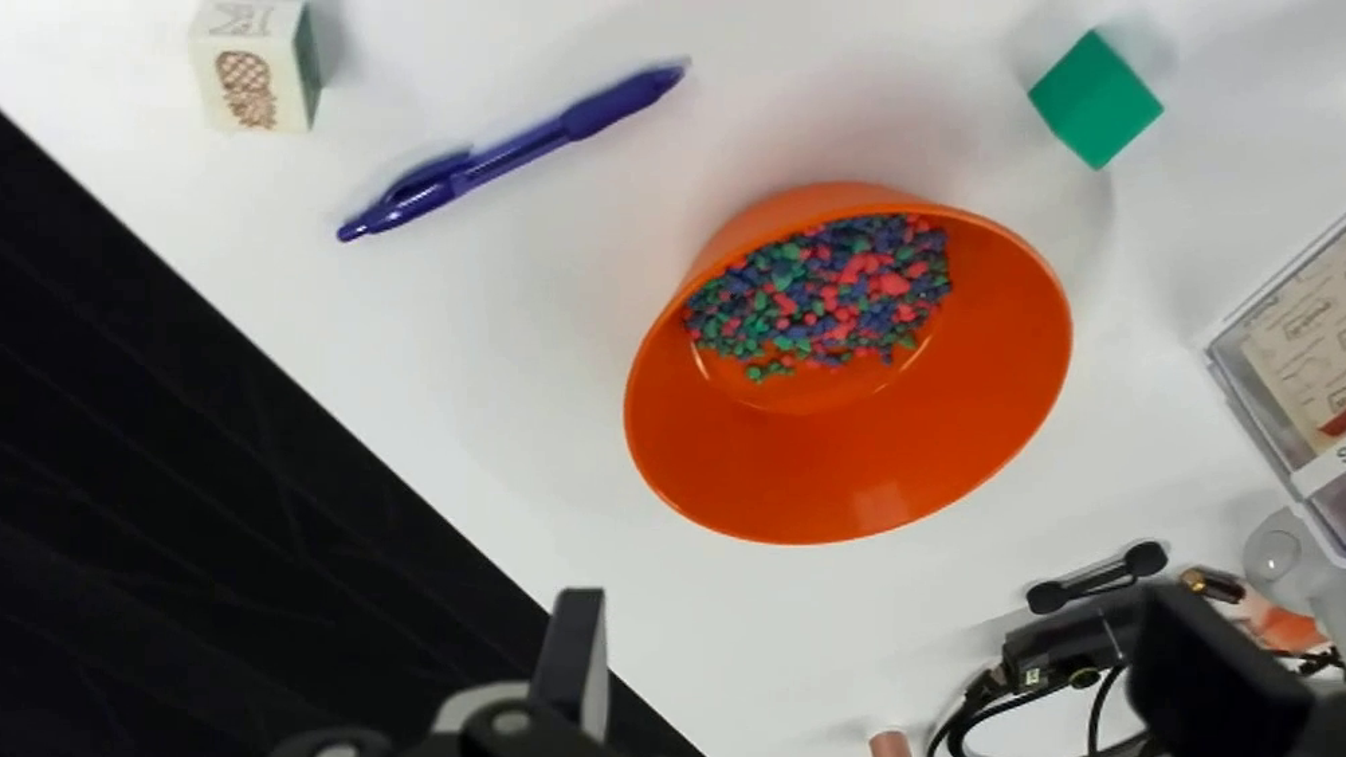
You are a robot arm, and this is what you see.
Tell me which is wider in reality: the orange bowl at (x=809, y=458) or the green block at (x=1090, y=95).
orange bowl

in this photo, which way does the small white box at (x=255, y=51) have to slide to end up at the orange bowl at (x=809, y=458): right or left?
right

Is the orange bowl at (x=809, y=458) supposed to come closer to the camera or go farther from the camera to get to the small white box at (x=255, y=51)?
closer

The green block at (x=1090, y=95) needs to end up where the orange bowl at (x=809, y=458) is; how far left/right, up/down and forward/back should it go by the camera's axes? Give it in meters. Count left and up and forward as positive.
0.082, -0.122, 0.119

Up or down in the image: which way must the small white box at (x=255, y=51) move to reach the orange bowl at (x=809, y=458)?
down

